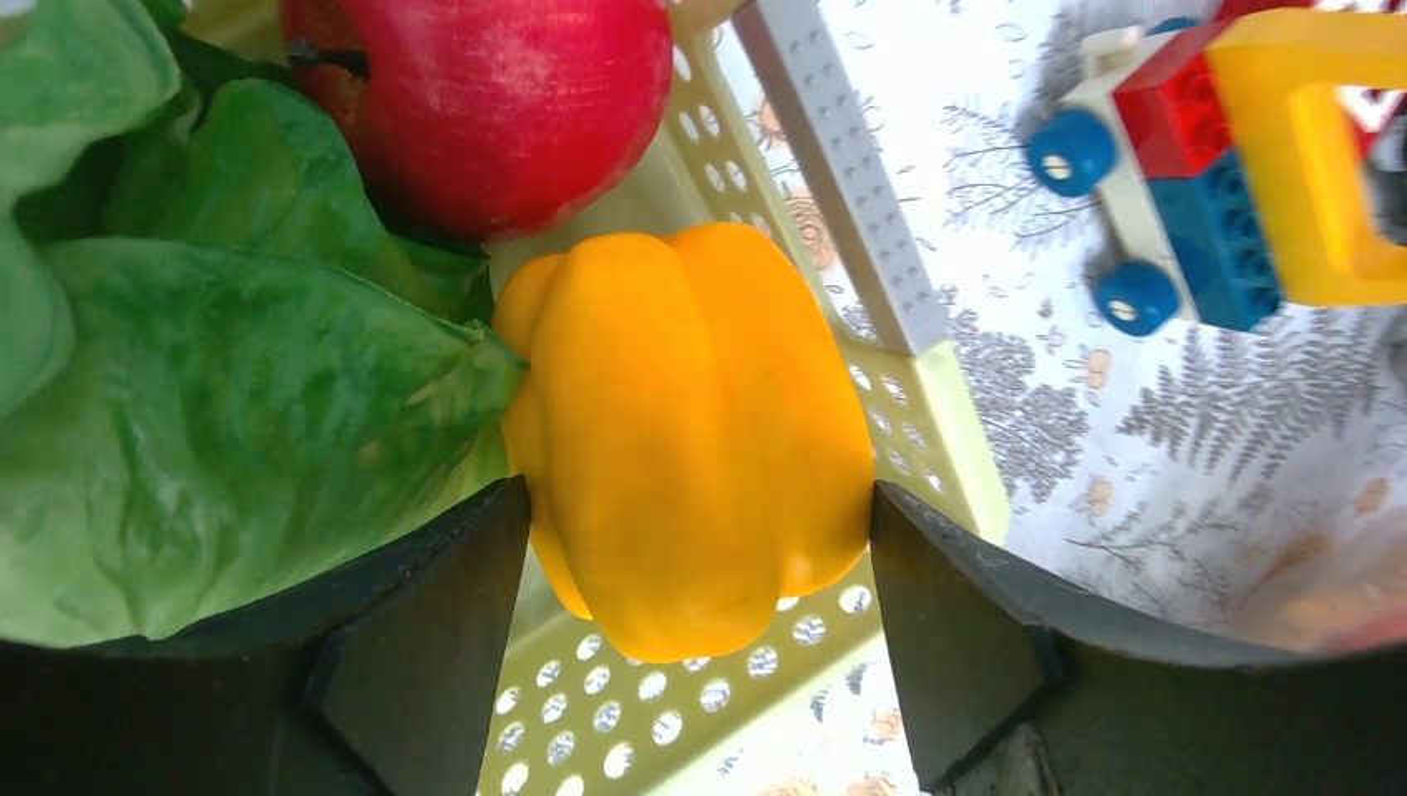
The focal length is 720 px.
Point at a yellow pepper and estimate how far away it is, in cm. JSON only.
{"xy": [681, 382], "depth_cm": 13.1}
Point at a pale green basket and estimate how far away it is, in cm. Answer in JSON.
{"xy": [838, 166], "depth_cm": 14.1}
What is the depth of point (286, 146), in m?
0.12
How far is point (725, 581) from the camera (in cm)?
12.7
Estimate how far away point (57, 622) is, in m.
0.11
